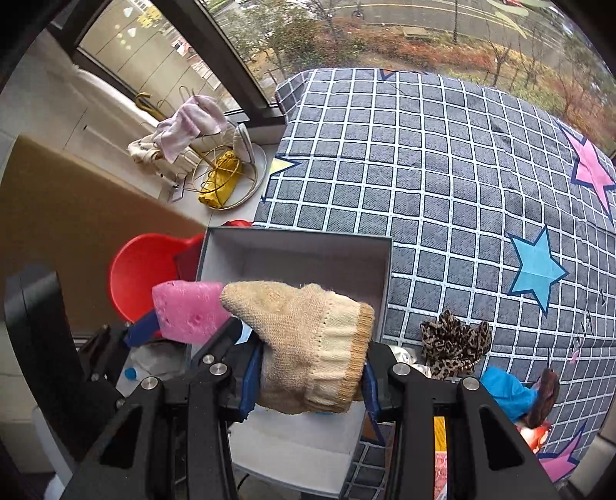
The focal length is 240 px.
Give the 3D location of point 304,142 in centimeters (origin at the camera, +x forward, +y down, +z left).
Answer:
(35.3, -19.8, 0.9)

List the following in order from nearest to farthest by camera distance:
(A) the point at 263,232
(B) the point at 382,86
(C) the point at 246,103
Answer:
(A) the point at 263,232 → (B) the point at 382,86 → (C) the point at 246,103

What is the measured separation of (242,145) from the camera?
2.778ft

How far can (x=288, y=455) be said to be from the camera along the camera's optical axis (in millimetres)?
237

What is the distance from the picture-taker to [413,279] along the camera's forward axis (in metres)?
0.28

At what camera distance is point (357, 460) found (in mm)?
242

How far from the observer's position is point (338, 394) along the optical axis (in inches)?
3.16

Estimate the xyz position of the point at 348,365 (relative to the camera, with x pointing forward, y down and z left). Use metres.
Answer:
(0.083, 0.038, -0.014)

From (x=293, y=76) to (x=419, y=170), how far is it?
39.0 centimetres

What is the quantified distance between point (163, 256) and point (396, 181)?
67.2 centimetres

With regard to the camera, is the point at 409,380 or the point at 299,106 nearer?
the point at 409,380

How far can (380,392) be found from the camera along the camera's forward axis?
0.224 ft

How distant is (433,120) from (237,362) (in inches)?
16.39

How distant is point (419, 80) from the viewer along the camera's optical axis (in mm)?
305

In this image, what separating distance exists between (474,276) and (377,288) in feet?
0.43

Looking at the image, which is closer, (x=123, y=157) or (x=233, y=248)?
(x=233, y=248)

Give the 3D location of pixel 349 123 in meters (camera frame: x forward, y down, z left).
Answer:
(0.339, -0.230, -0.064)

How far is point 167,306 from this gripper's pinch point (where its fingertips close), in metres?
0.12

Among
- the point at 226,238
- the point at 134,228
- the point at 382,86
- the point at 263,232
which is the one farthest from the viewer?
the point at 134,228

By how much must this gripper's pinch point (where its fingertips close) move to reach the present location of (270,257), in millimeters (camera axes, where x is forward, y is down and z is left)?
(202, -44, 57)

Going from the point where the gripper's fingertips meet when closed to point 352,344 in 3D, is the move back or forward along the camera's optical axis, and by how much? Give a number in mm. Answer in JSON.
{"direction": "back", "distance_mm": 43}

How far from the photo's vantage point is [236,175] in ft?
3.40

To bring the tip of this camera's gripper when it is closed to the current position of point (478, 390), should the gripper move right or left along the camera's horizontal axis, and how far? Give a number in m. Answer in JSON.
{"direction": "right", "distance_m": 0.055}

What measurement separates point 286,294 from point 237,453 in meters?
0.27

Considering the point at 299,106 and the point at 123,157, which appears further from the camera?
the point at 123,157

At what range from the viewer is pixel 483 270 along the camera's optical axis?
0.818ft

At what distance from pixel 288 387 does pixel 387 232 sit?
0.25 meters
